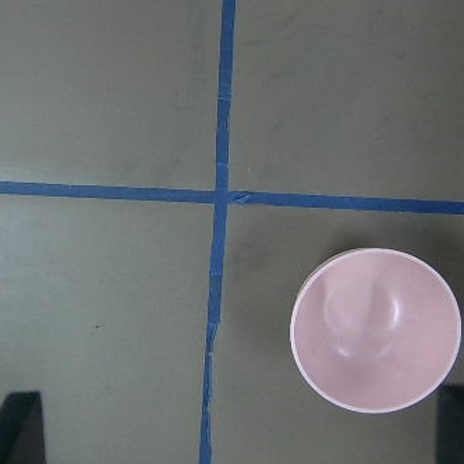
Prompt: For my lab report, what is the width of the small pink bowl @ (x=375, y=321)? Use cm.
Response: 12.0 centimetres.

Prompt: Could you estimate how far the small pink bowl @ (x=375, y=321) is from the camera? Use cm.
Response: 50.9 centimetres.

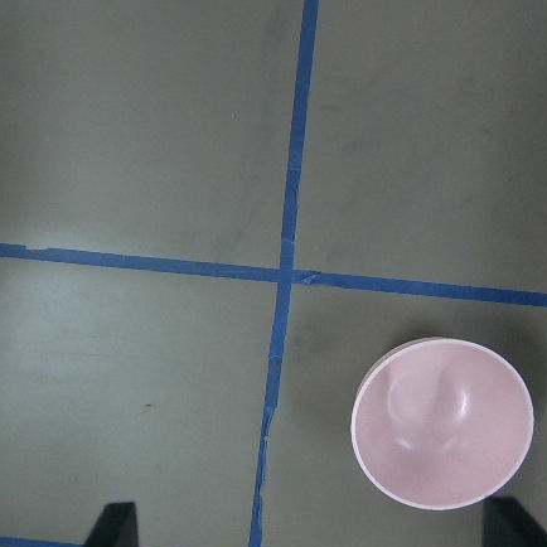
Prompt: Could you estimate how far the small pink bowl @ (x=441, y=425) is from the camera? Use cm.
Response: 44.3 centimetres.

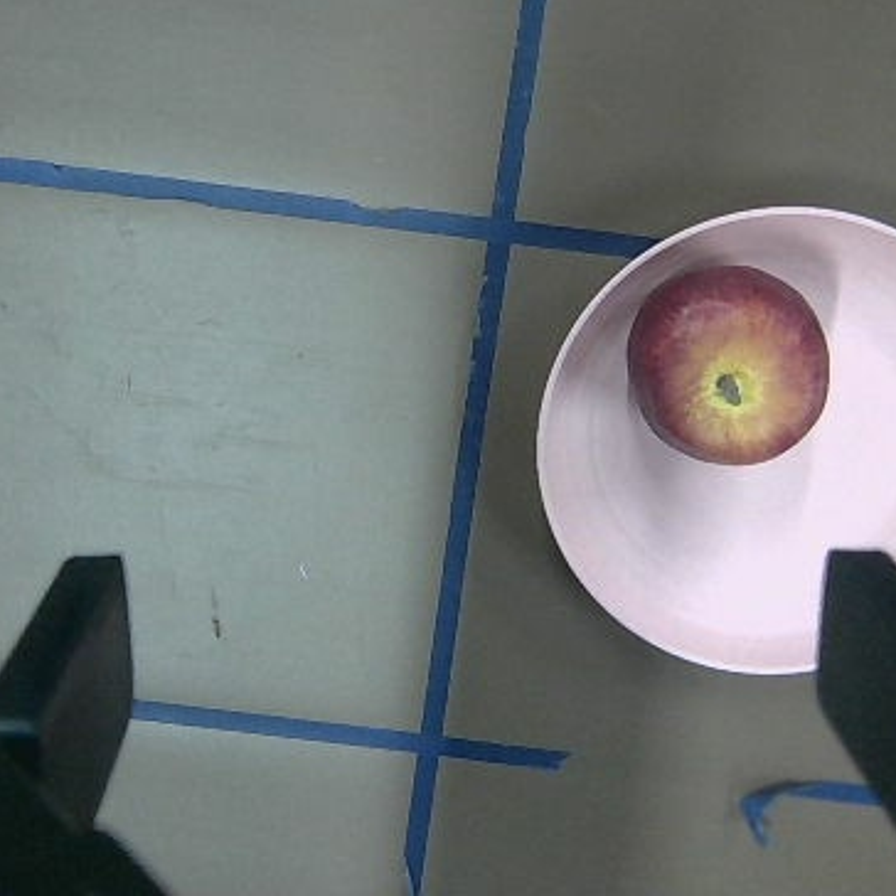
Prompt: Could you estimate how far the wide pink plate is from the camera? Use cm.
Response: 50.2 centimetres.

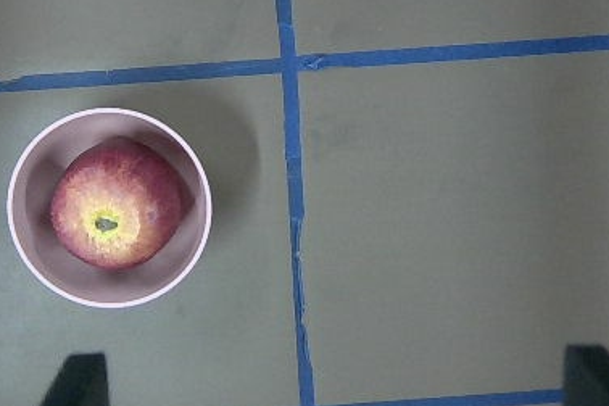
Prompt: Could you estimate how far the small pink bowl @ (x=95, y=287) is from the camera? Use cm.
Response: 46.9 centimetres.

